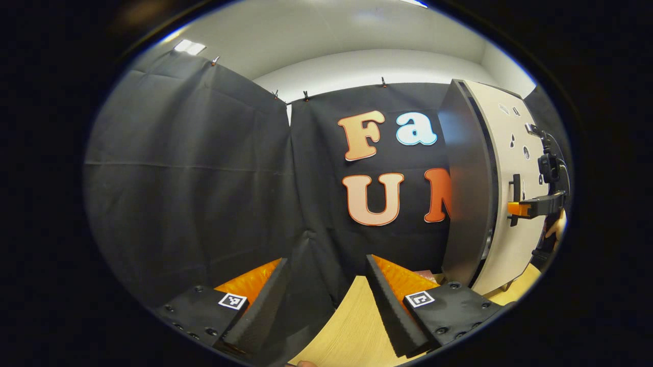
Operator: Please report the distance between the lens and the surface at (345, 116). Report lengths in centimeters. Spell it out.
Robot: ninety-two centimetres
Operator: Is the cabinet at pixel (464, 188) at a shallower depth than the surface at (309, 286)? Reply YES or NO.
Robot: YES
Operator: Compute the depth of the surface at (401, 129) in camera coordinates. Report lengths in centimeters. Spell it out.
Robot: seventy-nine centimetres
